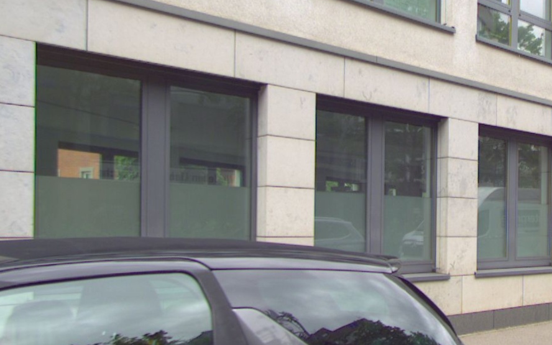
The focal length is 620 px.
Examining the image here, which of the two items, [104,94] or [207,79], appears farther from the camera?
[104,94]

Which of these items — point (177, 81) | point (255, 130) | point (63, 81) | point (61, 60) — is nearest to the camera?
point (61, 60)

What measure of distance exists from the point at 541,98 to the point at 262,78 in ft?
15.6

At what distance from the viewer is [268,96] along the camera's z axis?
6.44 metres

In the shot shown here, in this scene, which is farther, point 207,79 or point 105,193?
point 207,79

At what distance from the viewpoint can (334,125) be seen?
10.3 metres

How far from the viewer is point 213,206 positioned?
248 inches

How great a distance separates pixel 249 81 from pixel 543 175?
5569 mm

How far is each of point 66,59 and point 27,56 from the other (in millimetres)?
384

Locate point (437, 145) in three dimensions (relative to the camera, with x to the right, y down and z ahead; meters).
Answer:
(2.13, -0.36, 7.96)

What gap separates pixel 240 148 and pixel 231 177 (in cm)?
30

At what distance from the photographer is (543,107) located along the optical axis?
8913 mm

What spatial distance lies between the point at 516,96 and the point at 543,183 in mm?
1787

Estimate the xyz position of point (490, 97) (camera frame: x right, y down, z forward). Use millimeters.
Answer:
(2943, -1002, 8255)

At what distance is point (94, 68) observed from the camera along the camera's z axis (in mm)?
5763

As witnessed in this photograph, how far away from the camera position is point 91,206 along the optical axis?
225 inches

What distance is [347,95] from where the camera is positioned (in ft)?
22.8

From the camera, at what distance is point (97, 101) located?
346 inches

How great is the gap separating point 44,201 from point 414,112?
14.4 ft

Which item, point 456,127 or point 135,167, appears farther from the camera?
point 456,127

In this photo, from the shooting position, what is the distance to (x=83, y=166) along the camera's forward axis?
5.70 metres

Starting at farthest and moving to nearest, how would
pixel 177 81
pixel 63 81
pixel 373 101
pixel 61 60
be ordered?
pixel 63 81, pixel 373 101, pixel 177 81, pixel 61 60

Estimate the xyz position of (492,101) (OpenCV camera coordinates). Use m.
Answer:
(3.01, -0.96, 8.31)
